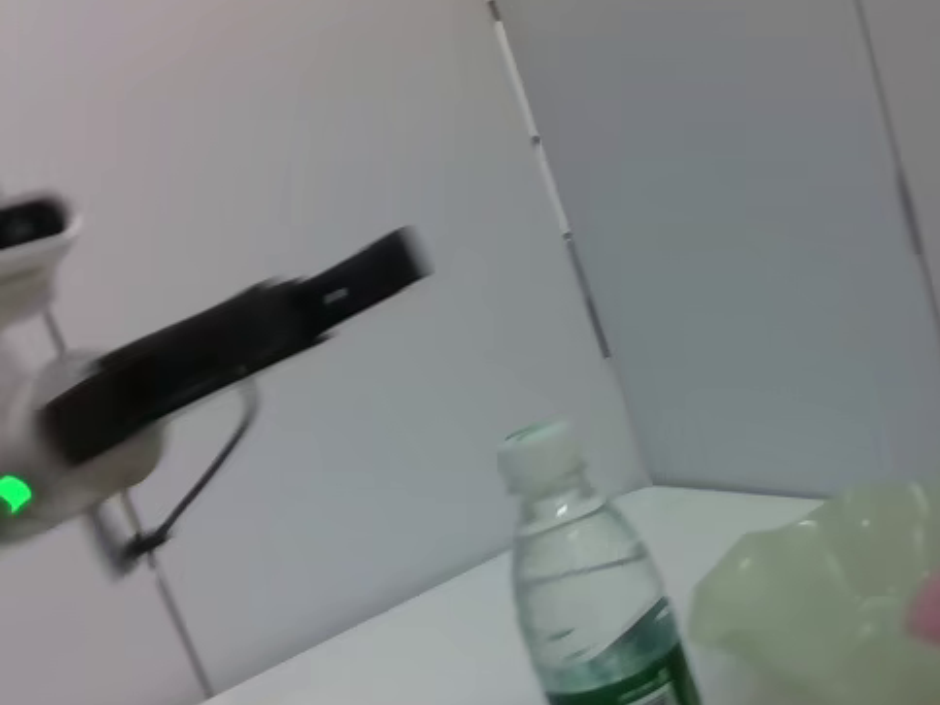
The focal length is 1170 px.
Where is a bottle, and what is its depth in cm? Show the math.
Position in the image: (597, 626)
Endpoints: (535, 667), (675, 622)
Size in pixels = √((675 − 535)² + (667 − 622)²) = 147 px
Real size ≈ 5.7 cm
Depth = focal length × real size / size in pixels = 1170 × 5.7 / 147 = 45.4 cm
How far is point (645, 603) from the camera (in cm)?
45.2
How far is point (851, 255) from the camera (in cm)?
73.0
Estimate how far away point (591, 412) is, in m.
1.03
